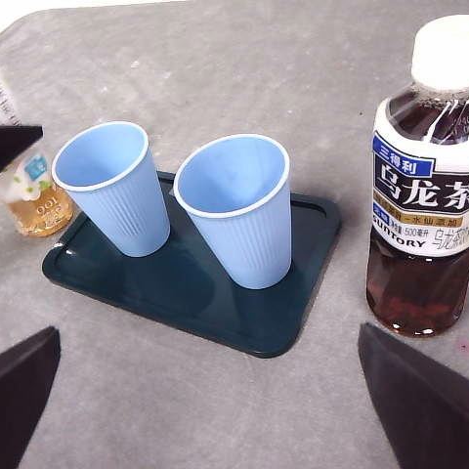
Splitting the photo into two halves along a vertical line through the gripper, is the bottle located at (x=36, y=205) missing from the right or left part?
=> Right
Suppose the robot is aiming for the bottle located at (x=36, y=205) but is positioned above the cups located at (x=108, y=187) by mistake. To fix this, should it move right or left?
=> Left
